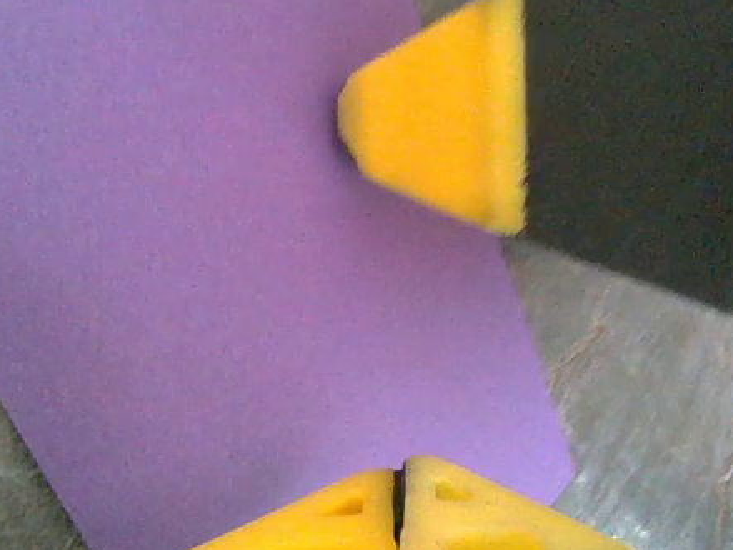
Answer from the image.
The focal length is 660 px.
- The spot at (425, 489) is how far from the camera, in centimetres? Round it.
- 8 cm
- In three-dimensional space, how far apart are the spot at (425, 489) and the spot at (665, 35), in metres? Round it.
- 0.07 m
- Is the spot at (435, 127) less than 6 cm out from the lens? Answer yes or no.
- no
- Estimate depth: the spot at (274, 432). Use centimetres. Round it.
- 11 cm
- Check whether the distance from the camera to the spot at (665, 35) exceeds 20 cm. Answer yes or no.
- no
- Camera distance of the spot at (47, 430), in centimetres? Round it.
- 9 cm
